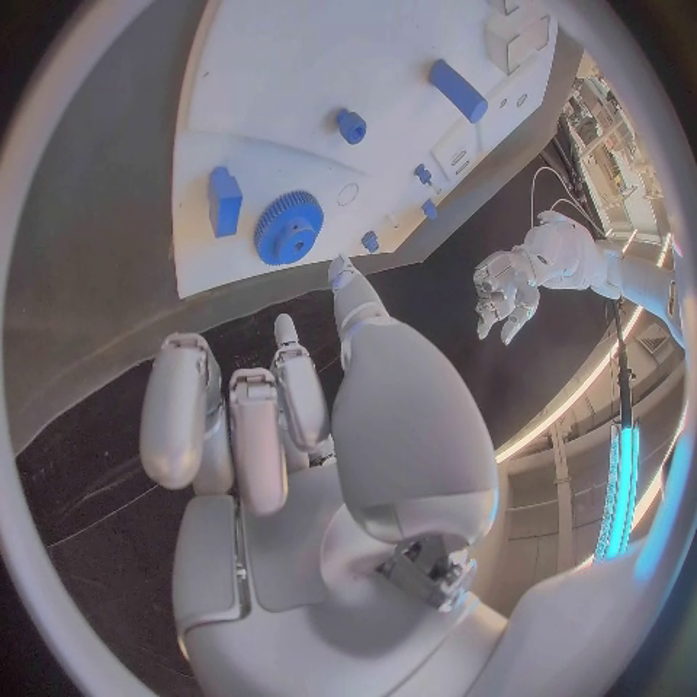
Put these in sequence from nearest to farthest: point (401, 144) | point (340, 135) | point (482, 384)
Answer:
1. point (340, 135)
2. point (401, 144)
3. point (482, 384)

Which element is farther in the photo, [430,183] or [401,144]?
[430,183]

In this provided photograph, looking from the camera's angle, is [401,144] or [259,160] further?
[401,144]

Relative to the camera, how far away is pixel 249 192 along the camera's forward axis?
10.1cm

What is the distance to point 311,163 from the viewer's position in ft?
0.36

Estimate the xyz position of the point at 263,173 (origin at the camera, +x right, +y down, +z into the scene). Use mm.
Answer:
(-48, -86, 96)

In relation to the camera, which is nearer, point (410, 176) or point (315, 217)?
point (315, 217)

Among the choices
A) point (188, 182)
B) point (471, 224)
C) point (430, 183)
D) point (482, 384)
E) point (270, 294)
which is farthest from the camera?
point (482, 384)

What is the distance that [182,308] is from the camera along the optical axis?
14.3 centimetres

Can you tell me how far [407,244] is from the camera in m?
0.42

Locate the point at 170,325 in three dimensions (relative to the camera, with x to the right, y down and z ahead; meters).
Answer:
(-0.166, -0.018, 0.147)

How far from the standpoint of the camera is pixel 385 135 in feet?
0.36

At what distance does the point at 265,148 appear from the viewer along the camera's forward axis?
8.3 cm

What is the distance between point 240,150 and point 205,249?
63mm

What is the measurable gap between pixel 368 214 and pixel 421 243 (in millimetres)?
354

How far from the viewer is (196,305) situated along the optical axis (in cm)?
15.5

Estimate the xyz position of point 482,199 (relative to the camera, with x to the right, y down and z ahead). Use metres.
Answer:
(0.444, -0.376, 0.450)

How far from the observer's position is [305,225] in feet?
0.45

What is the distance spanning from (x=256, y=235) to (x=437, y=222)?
0.45m

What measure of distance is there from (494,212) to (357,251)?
74.4 centimetres

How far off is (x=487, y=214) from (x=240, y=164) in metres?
0.92

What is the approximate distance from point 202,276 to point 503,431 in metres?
1.43

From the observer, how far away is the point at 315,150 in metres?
0.09
